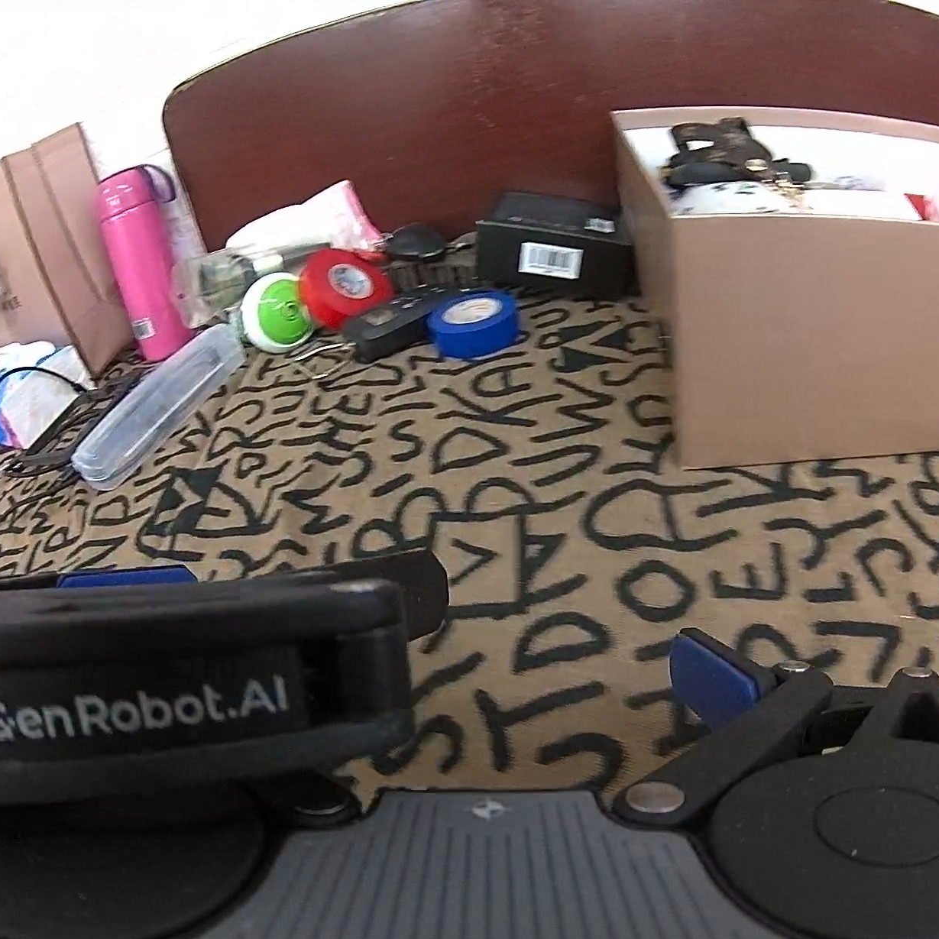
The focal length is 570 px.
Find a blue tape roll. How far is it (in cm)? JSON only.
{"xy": [473, 325], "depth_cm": 34.1}
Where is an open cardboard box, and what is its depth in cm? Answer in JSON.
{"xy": [855, 306], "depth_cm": 17.4}
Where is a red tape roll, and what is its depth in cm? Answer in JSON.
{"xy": [344, 289], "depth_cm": 40.4}
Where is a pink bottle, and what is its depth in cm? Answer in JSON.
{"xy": [140, 264], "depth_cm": 44.1}
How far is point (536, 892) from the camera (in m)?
0.043
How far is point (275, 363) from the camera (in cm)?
39.9
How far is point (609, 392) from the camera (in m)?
0.297
